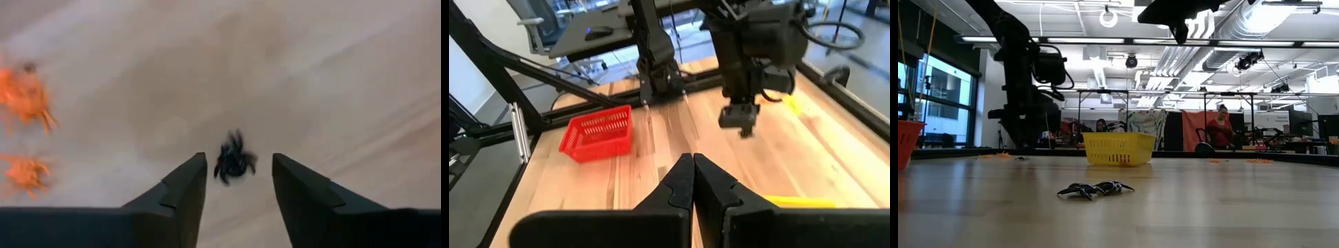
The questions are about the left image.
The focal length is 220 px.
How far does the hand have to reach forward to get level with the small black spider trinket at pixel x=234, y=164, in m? 0.018 meters
